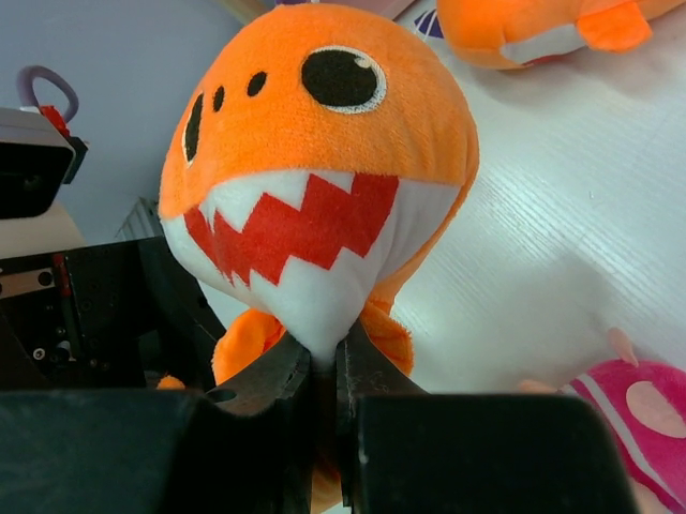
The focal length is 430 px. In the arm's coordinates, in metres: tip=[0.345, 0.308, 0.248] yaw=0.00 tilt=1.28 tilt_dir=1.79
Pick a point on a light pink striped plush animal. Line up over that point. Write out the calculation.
Light pink striped plush animal: at (639, 395)
Where the gripper would land: (330, 314)
Offset right in the picture: about 0.079 m
Offset up in the picture: about -0.028 m
Picture right, in the arm's axes = (cos(yaw), sin(yaw)) = (cos(0.00), sin(0.00)) = (1.000, 0.000)
Picture up, in the arm's axes = (-sin(yaw), cos(yaw)) = (0.000, 1.000)
Move = offset right * picture right + offset up * picture up = 0.079 * (1.000, 0.000) + (-0.028) * (0.000, 1.000) = (0.079, -0.028) m
Goal = tip + move = (0.345, 0.308) + (0.079, -0.028) = (0.424, 0.280) m
Length of the move = sqrt(0.079^2 + (-0.028)^2) = 0.084 m
Lined up before the move (within 0.02 m)? 0.084 >= 0.02, so no
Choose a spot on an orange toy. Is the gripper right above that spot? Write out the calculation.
Orange toy: at (501, 34)
Where the gripper would land: (330, 314)
Offset right in the picture: about 0.047 m
Offset up in the picture: about 0.212 m
Picture right, in the arm's axes = (cos(yaw), sin(yaw)) = (cos(0.00), sin(0.00)) = (1.000, 0.000)
Picture up, in the arm's axes = (-sin(yaw), cos(yaw)) = (0.000, 1.000)
Move = offset right * picture right + offset up * picture up = 0.047 * (1.000, 0.000) + 0.212 * (0.000, 1.000) = (0.047, 0.212) m
Goal = tip + move = (0.345, 0.308) + (0.047, 0.212) = (0.392, 0.520) m
Length of the move = sqrt(0.047^2 + 0.212^2) = 0.217 m
Lined up (within 0.02 m)? 0.217 >= 0.02, so no
